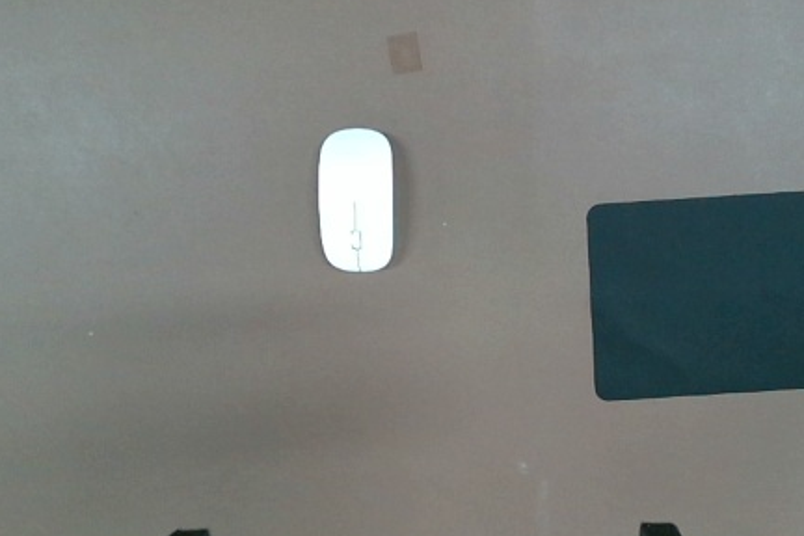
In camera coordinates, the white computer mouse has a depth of 569 mm.
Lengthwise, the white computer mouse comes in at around 111 mm.
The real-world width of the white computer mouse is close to 59 mm.
